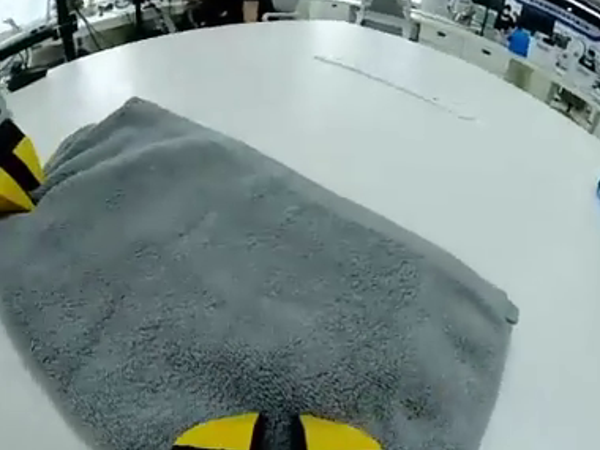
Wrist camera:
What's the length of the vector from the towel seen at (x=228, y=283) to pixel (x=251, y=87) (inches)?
12.5 in
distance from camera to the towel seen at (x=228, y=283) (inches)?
5.8 in
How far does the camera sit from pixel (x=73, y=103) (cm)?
36.2 cm
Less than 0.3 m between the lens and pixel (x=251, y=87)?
No
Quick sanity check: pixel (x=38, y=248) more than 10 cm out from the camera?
Yes
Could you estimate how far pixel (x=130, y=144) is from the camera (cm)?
22.5 cm
